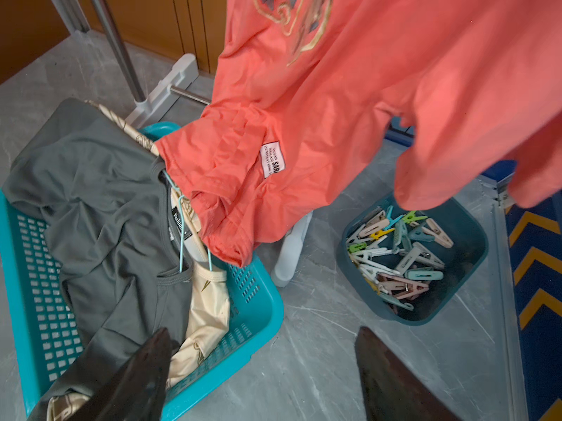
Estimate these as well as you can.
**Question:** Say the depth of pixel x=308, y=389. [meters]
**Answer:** 0.348 m

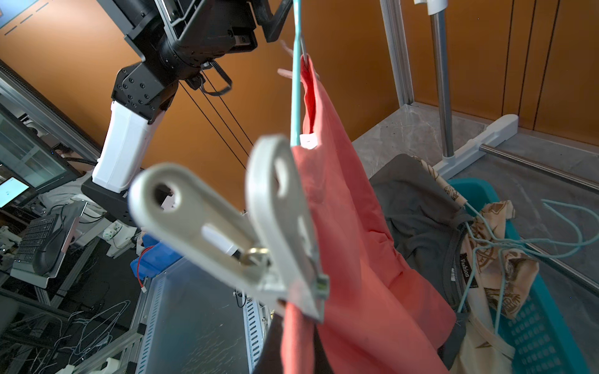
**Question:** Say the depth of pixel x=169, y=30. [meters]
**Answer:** 0.187 m

